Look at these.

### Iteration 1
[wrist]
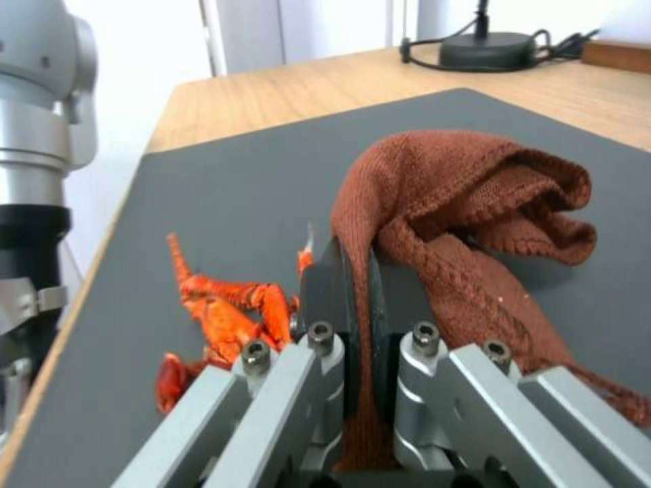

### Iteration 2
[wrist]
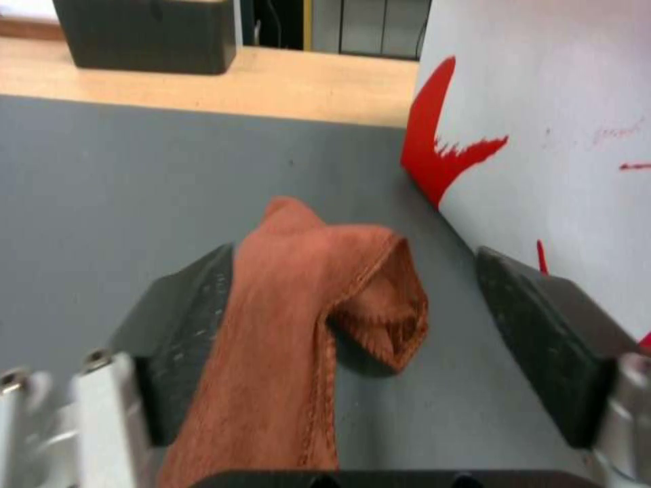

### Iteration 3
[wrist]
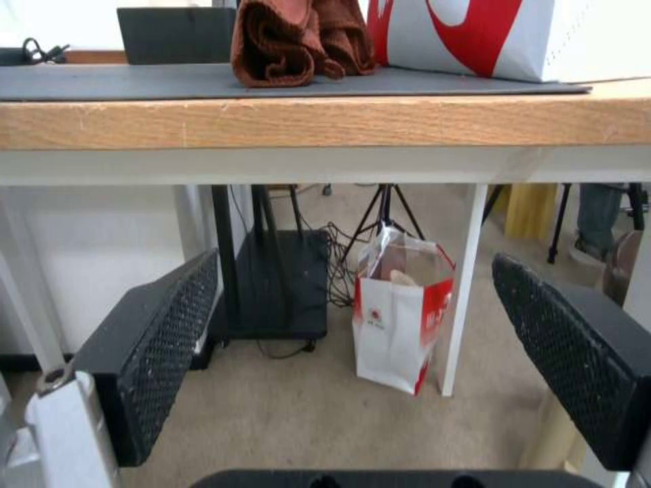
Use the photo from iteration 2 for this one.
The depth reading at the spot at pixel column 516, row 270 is eleven centimetres.
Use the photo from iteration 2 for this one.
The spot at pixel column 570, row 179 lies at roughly sixteen centimetres from the camera.
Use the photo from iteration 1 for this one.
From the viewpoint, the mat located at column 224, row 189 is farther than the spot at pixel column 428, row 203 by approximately fourteen centimetres.
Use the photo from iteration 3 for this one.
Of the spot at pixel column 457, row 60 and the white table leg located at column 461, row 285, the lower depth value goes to the spot at pixel column 457, row 60.
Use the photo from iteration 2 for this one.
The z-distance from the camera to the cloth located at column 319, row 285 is fourteen centimetres.
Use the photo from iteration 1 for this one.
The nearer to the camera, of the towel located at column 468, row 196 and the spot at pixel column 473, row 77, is the towel located at column 468, row 196.
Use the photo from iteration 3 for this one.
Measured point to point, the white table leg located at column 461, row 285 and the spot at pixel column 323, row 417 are fifty-one centimetres apart.
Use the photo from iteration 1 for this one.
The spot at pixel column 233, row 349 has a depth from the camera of fourteen centimetres.
